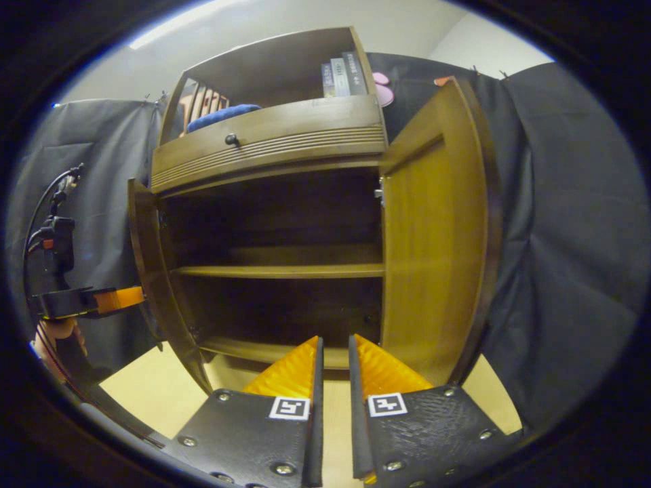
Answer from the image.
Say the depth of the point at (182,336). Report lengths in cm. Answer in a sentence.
The depth is 41.3 centimetres.
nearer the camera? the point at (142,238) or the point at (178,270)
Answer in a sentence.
It looks like the point at (142,238) is nearer.
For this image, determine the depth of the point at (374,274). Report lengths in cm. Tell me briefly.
Estimated at 37.8 centimetres.
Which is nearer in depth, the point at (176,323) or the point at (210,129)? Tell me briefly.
The point at (210,129), it seems.
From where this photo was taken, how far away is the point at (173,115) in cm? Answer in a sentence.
It's about 38.7 centimetres away.
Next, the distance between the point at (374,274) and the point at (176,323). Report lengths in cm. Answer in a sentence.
They're about 48.4 centimetres apart.
